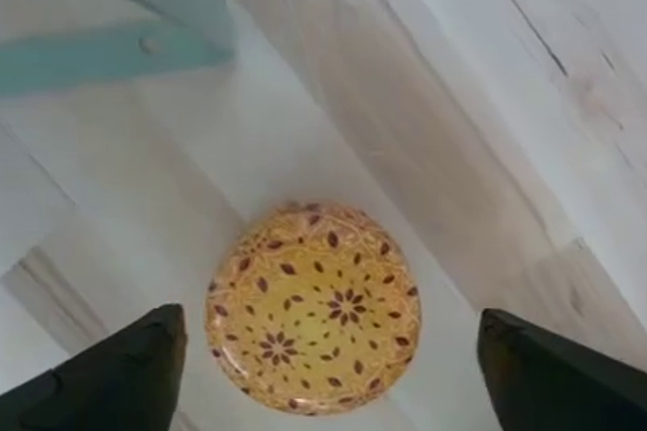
For a 3 centimetres opening, is the round orange patterned candle holder narrow enough? Write 1 for yes and 0 for no. 0
Measure how far the pale wooden table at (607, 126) and the round orange patterned candle holder at (315, 310) are from each other. Use centimetres. 11.4 centimetres
Camera distance of the pale wooden table in centimetres? 16.9 centimetres
